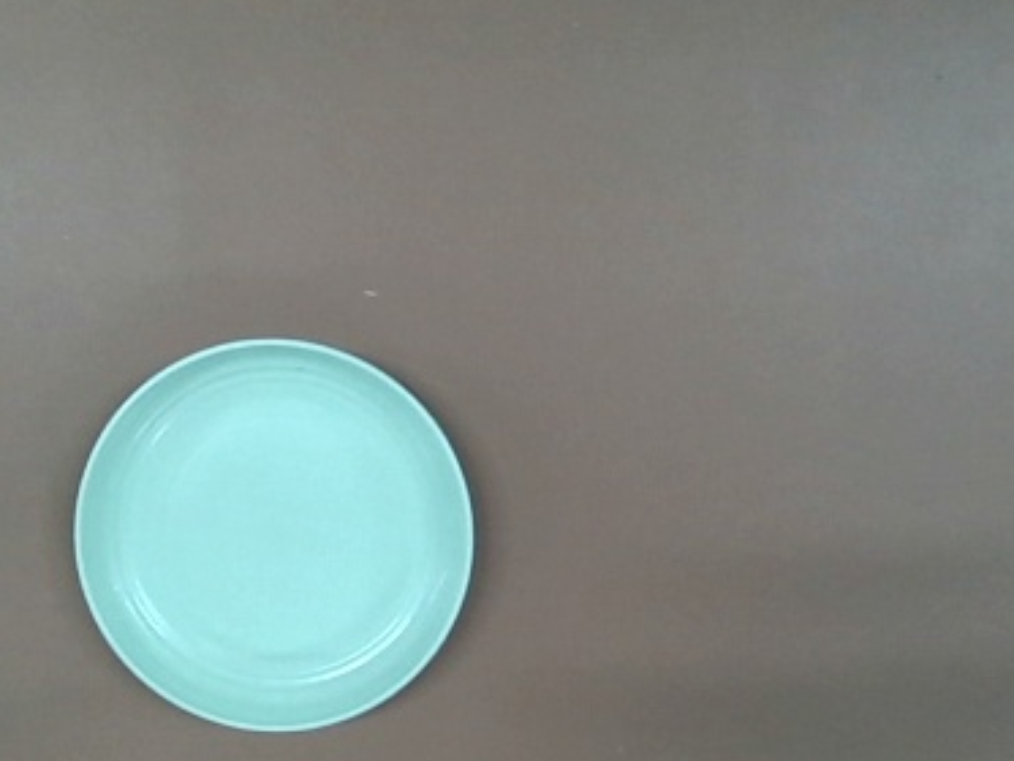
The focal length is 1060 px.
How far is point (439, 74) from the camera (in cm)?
51.6
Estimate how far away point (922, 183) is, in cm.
51.7
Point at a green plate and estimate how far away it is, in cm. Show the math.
Position in the image: (278, 531)
Edges: (74, 536), (477, 536)
Span in the image = 477 - 74 = 403 px
Real span ≈ 20.1 cm
Distance from the camera = focal length × real span / span in the image = 1060 × 20.1 / 403 = 52.9 cm
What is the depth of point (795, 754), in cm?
55.4
